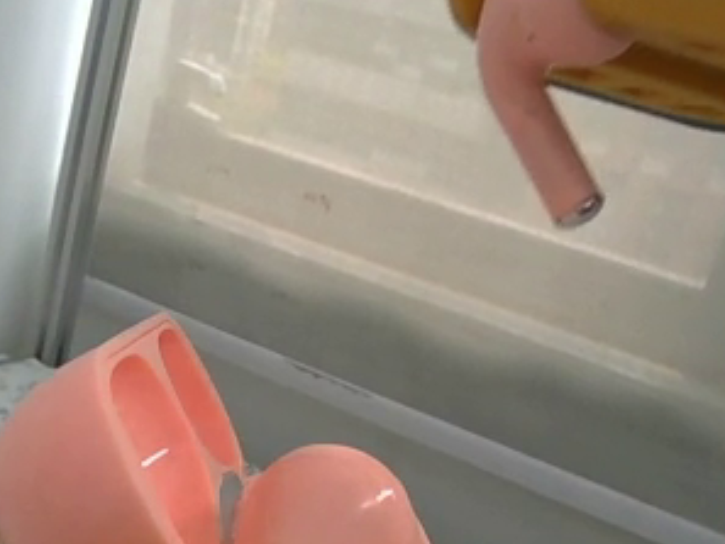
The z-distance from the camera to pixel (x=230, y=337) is 93 centimeters.
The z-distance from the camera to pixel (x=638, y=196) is 78 centimeters.
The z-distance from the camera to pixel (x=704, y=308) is 77 centimeters.
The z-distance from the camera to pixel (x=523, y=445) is 83 centimeters.
